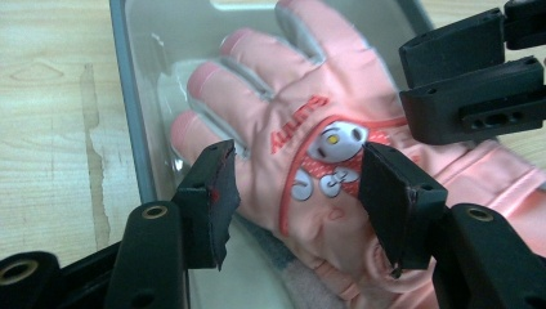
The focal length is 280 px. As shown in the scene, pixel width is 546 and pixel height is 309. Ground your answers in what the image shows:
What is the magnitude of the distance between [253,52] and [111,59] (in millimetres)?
149

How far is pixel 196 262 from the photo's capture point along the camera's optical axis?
77mm

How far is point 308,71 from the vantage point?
125 mm

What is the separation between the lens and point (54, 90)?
206 mm

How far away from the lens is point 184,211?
7.4cm

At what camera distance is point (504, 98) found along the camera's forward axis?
9.1 centimetres

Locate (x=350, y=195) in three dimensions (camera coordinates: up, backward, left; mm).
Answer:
(-16, -114, -32)

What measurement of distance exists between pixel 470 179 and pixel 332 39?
0.08 metres

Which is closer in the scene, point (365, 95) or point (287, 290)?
point (365, 95)

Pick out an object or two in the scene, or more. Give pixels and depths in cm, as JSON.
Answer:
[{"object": "pink padded fabric glove", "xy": [309, 129], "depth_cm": 11.5}]

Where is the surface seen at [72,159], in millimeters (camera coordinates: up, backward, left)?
(-3, -193, 139)

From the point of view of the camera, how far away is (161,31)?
0.620 ft

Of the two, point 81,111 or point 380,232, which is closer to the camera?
point 380,232

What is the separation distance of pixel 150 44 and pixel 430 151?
17.8 centimetres

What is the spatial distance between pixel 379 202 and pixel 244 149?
2.61 inches

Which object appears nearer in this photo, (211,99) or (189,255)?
(189,255)

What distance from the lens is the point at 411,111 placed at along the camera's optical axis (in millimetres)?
107

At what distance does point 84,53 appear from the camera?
0.22 metres
